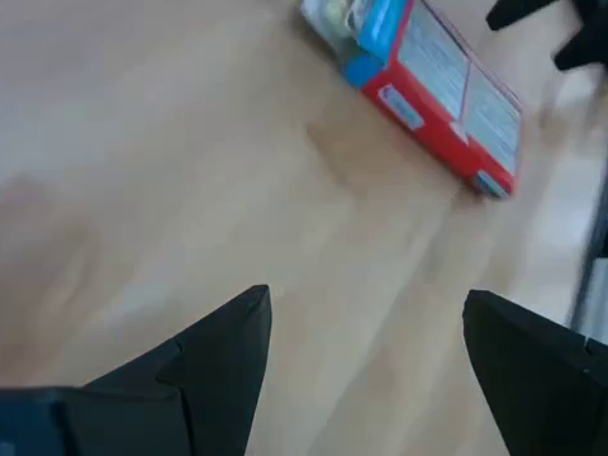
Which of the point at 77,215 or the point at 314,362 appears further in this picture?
the point at 314,362

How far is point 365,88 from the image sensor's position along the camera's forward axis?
224mm

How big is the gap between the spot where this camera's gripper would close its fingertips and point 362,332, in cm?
9.9

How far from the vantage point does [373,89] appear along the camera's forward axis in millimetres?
224

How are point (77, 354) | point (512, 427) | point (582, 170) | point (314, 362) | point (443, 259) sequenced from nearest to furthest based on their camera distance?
point (512, 427) → point (77, 354) → point (314, 362) → point (443, 259) → point (582, 170)

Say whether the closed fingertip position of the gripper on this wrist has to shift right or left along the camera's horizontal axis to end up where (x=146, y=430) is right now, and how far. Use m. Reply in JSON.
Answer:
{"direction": "left", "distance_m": 0.036}

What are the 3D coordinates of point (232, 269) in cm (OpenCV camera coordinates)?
(-2.9, 1.7, 16.8)

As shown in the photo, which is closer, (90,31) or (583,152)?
(90,31)

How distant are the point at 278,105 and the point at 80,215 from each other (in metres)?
0.099

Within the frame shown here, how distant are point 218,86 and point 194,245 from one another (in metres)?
0.070

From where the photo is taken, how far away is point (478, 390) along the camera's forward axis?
24.7 cm

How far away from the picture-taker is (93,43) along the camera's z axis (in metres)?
0.152

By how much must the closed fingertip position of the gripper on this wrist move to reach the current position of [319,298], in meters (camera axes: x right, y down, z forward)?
(-0.010, 0.012, 0.082)

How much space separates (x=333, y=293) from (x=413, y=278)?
0.194ft

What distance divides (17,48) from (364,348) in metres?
0.181

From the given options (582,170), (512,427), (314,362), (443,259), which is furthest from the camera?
(582,170)

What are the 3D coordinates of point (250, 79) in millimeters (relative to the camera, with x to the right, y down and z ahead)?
(-24, -68, 189)

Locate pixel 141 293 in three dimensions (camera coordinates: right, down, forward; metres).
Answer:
(-0.057, 0.023, 0.146)

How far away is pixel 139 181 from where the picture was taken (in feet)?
0.502

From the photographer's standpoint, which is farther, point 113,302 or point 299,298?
point 299,298

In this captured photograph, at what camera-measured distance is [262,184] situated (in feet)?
0.600

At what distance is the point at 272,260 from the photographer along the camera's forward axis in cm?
17.9

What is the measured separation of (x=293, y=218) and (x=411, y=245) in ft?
0.266

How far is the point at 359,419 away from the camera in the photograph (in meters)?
0.192

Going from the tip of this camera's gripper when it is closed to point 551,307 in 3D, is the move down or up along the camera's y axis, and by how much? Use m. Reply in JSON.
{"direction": "down", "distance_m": 0.045}

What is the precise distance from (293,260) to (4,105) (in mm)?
115

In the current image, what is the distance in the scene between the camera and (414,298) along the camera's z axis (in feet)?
0.748
